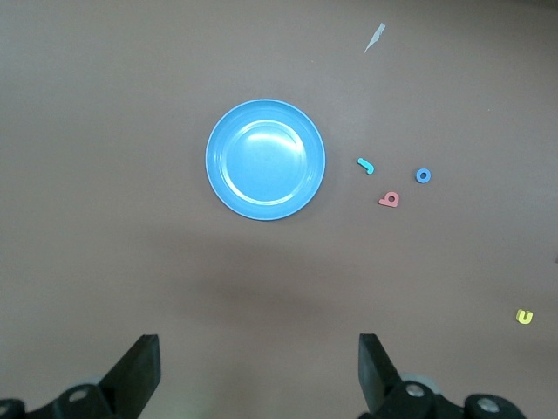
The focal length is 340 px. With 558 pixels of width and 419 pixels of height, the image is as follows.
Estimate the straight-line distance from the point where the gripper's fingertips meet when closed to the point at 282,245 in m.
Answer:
0.43

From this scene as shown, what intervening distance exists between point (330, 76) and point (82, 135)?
1.423 ft

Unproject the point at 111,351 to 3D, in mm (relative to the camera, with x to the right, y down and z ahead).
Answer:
(-317, 257, 623)

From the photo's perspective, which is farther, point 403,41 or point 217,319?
point 217,319

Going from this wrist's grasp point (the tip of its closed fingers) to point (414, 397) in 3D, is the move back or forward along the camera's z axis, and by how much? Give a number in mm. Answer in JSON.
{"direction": "back", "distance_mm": 64}

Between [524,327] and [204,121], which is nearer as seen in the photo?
[204,121]

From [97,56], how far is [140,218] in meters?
0.28

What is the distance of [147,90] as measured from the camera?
1.851ft

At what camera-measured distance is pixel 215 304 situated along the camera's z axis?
612 mm

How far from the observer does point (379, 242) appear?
599mm

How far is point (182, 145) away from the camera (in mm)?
576

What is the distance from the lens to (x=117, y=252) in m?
0.60

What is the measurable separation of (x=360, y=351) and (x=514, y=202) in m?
0.58

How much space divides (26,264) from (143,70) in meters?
0.40

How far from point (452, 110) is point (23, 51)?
725mm

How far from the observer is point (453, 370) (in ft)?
2.07

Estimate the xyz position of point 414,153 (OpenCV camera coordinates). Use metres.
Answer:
(0.229, -0.103, 0.580)

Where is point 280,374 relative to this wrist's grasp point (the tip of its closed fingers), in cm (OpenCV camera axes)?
(0.8, 23.8, 46.4)

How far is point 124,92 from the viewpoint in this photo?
564 millimetres

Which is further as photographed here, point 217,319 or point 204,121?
point 217,319

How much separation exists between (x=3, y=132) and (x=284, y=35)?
505mm

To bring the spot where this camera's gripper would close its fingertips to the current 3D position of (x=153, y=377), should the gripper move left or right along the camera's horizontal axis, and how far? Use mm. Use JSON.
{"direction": "left", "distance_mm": 44}

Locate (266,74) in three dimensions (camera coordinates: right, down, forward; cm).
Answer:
(-2.6, -23.1, 56.1)

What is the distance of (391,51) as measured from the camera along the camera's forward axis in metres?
0.56

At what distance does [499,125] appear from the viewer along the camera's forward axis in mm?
574
